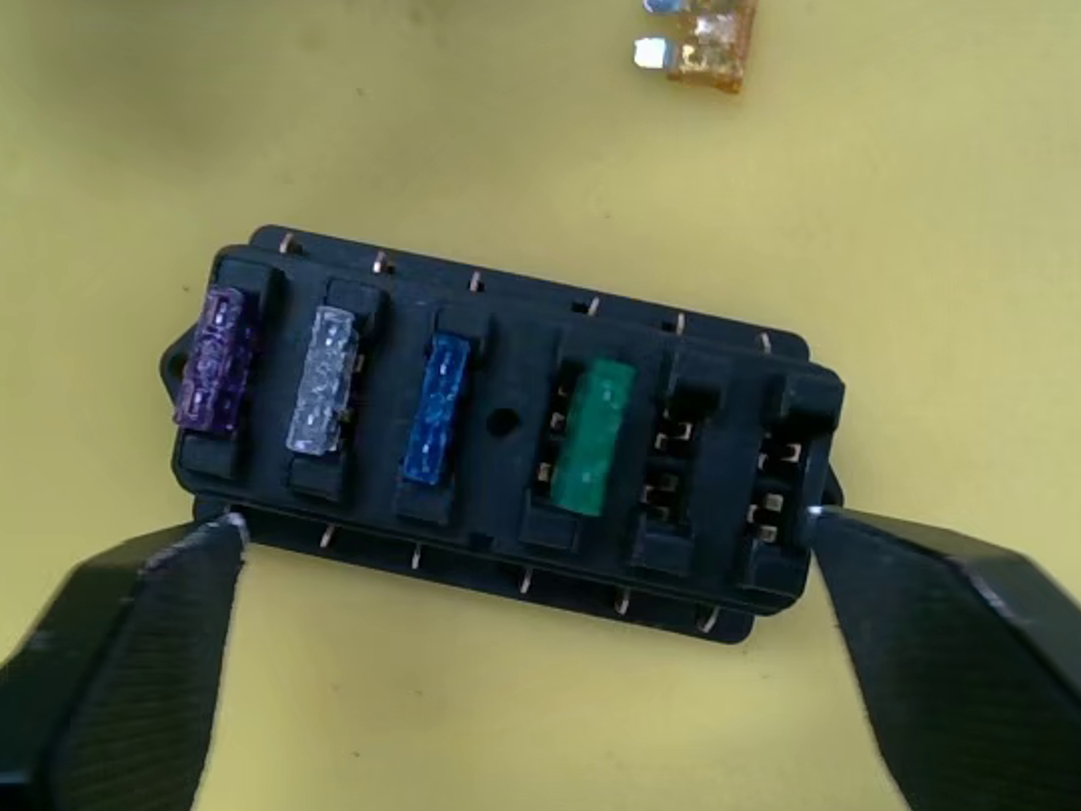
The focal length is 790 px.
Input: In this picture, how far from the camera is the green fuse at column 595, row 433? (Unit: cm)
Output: 11.1 centimeters.
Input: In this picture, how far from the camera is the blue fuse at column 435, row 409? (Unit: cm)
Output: 11.2 centimeters.
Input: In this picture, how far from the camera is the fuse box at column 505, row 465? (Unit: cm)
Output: 11.6 centimeters.
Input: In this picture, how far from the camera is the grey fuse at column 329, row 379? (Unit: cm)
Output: 11.2 centimeters.
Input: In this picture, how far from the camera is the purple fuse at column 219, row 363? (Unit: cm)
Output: 11.2 centimeters.
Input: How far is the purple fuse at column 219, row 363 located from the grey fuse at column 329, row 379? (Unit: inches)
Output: 0.6 inches.
